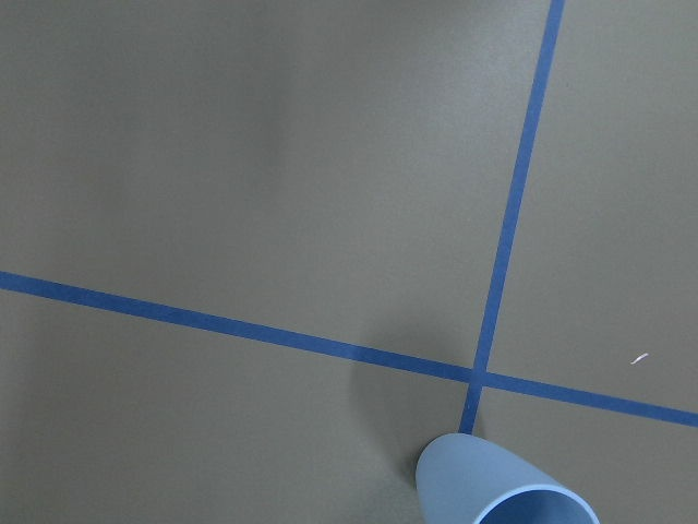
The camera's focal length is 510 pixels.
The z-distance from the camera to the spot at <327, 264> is 328 millimetres.
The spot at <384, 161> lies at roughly 331 millimetres from the camera.
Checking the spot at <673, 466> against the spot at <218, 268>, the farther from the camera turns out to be the spot at <673, 466>.
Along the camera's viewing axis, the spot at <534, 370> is 353 millimetres out.
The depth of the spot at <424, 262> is 338 millimetres.
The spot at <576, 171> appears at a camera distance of 353 millimetres.
